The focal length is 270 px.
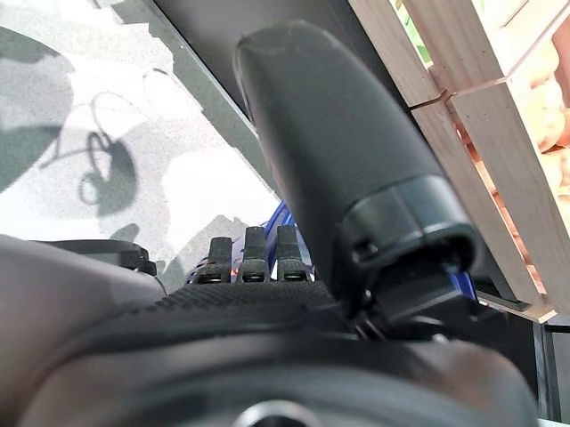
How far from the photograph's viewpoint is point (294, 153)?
66 millimetres

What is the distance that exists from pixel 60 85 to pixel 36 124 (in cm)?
7.9

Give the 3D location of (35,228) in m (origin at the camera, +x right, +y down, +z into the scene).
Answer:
(-0.351, 0.031, 0.382)

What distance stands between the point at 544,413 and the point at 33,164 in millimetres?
1911

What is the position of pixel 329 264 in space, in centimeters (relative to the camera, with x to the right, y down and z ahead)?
(1.1, 1.3, 6.1)

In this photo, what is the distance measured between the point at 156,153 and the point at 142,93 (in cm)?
12.0

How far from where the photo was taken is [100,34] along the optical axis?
1.613 feet

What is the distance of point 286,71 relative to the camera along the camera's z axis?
7.3cm

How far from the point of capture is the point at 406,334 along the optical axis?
55mm

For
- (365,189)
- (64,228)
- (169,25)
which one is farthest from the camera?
(169,25)

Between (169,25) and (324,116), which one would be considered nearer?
(324,116)

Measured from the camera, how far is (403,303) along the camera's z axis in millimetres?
55

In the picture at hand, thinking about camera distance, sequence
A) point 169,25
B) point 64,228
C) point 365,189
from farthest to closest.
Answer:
point 169,25
point 64,228
point 365,189

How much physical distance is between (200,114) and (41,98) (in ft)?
0.862

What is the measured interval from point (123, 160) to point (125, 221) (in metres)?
0.107

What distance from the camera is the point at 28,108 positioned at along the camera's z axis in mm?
406

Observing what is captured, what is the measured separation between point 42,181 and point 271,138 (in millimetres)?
478

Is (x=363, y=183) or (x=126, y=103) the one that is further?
(x=126, y=103)

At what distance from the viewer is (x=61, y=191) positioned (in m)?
0.410

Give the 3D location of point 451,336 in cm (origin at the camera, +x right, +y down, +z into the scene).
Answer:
(3.4, 2.6, 5.4)

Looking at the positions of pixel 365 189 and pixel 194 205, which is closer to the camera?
pixel 365 189

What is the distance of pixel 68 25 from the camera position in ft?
1.513

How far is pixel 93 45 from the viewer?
1.575 feet
